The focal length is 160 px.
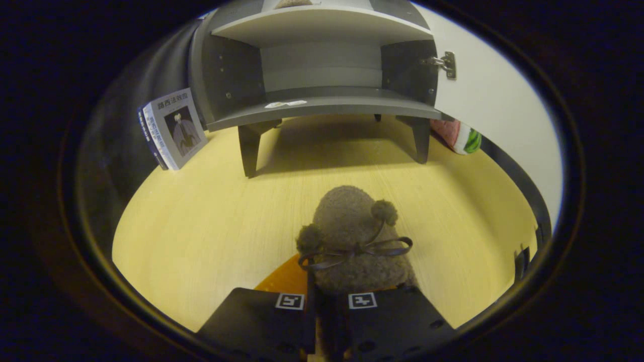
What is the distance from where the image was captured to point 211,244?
7.04 inches

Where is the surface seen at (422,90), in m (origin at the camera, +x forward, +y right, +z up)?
(0.225, 0.187, 0.218)

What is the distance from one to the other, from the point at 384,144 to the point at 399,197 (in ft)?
0.591

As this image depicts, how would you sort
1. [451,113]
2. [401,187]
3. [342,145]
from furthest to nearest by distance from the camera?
[342,145], [401,187], [451,113]

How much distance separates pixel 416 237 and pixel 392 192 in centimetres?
9.1

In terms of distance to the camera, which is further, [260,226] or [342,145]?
[342,145]

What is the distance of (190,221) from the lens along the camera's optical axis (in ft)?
0.669

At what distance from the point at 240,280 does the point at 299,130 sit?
1.358 feet

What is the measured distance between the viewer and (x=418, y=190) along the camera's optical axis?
245 mm

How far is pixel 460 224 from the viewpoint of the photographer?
18.8 cm

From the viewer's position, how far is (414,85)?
0.245 meters

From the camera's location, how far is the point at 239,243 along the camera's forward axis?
0.184 metres

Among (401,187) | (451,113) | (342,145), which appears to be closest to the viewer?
(451,113)

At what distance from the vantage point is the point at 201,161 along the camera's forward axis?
35.0 centimetres

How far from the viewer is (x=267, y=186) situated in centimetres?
26.4

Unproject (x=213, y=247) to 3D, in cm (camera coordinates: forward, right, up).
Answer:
(17.6, -15.6, -9.5)

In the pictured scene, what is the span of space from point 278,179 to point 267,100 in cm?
17.4

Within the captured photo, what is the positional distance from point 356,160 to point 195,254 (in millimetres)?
334

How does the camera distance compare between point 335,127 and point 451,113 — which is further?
point 335,127

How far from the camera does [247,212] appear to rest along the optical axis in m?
0.223

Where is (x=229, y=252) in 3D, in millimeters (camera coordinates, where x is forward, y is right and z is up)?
(173, -126, -97)

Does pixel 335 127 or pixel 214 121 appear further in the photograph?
pixel 335 127

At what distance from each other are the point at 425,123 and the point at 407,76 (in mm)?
154
